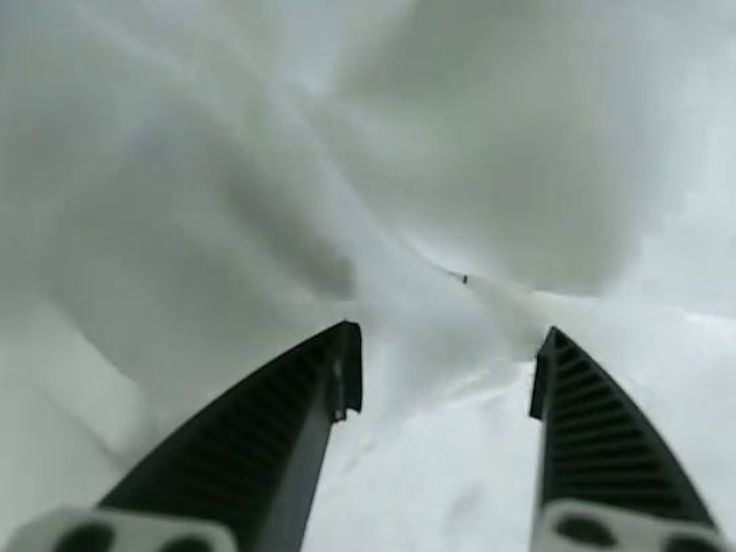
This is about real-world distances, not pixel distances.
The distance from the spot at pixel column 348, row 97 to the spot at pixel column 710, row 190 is 8 cm.
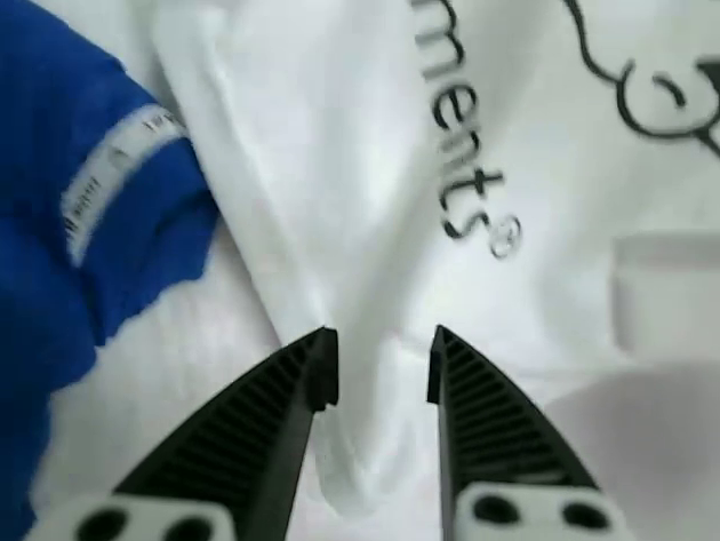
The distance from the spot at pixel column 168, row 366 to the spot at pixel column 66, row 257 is 5 cm.
